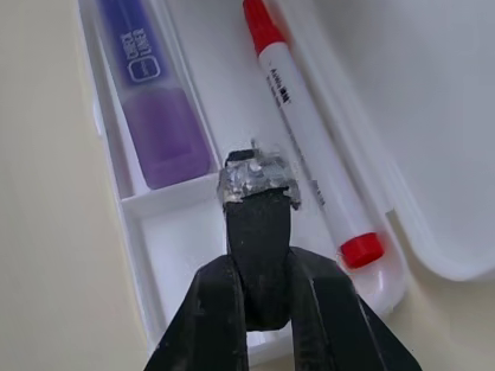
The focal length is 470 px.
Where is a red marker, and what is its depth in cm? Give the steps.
Pixel: (349, 226)
Endpoints: (291, 138), (322, 124)
Apparent size = √((322 - 291)² + (138 - 124)²) = 34 px
Physical size ≈ 1.3 cm
Distance from the camera = focal length · physical size / apparent size = 470 · 1.3 / 34 = 18.0 cm
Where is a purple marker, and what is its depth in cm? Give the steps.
Pixel: (164, 123)
Endpoints: (117, 90), (174, 71)
Apparent size = √((174 - 117)² + (90 - 71)²) = 60 px
Physical size ≈ 2.4 cm
Distance from the camera = focal length · physical size / apparent size = 470 · 2.4 / 60 = 18.8 cm
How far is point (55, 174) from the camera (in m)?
0.188
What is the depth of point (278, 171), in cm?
10.5
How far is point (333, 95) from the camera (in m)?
0.186
